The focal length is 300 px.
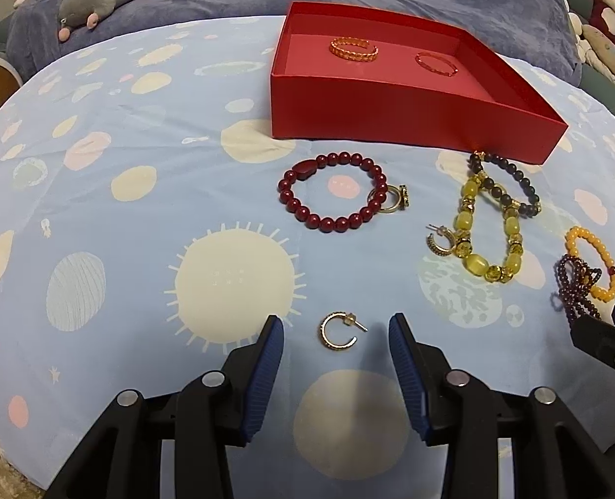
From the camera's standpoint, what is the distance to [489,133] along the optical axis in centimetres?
18.6

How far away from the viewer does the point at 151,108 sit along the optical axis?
0.22 meters

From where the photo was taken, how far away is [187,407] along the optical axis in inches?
2.57

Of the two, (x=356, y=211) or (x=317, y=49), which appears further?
(x=317, y=49)

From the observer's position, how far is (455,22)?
0.68m

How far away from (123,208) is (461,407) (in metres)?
0.20

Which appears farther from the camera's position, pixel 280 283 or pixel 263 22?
pixel 263 22

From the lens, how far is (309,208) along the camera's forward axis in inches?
6.59

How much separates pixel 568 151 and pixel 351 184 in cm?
28.0

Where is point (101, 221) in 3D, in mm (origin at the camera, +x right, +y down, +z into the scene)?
(-130, -17, 157)

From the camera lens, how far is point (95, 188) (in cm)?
17.1

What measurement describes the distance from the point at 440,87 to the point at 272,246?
0.844ft

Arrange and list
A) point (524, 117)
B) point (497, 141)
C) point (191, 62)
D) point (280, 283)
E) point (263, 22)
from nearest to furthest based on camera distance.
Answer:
point (280, 283) < point (524, 117) < point (497, 141) < point (191, 62) < point (263, 22)

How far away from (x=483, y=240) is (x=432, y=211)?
3.7cm

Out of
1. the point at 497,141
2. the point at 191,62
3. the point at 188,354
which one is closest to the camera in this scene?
the point at 188,354

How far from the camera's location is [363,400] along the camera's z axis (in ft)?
0.38

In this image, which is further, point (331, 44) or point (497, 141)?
point (331, 44)

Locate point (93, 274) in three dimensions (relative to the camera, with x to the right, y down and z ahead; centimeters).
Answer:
(-12.1, 1.4, 13.9)

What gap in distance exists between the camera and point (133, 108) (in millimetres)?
222

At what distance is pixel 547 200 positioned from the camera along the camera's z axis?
18.5cm

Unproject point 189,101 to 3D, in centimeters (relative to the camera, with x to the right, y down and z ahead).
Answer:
(-10.4, -12.5, 22.5)

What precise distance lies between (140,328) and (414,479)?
14.1cm

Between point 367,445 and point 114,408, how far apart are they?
95 mm
